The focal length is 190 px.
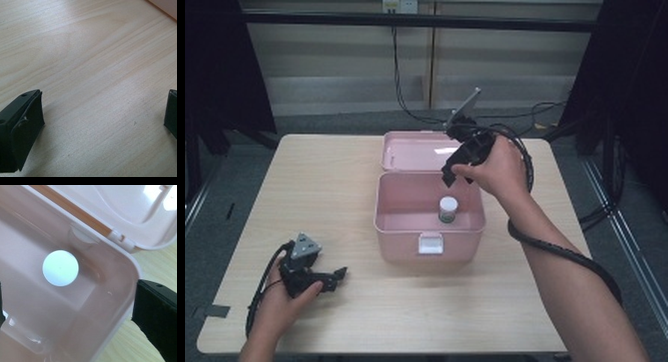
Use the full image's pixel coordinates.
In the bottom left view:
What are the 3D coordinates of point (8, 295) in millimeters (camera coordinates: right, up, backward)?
(-113, -31, -254)

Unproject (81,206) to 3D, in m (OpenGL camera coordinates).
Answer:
(-0.006, 0.051, -0.149)

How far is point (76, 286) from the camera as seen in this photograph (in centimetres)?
27.0

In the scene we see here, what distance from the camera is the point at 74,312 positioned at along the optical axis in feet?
0.886

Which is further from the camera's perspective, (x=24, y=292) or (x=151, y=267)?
(x=151, y=267)

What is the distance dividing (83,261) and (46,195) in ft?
0.442

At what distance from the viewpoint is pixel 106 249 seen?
6.30 inches

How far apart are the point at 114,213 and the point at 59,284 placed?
9.0 cm

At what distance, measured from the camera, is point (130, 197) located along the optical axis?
18.6 cm

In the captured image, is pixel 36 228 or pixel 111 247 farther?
pixel 36 228

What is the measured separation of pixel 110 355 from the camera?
0.914ft

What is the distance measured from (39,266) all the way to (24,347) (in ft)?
0.383

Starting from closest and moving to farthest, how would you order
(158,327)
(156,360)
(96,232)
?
1. (158,327)
2. (96,232)
3. (156,360)

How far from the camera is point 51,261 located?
8.17 inches

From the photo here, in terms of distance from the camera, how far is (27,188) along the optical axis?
13.8 cm

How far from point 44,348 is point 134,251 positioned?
18.5 cm

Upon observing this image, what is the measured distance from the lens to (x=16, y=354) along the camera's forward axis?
0.800 feet
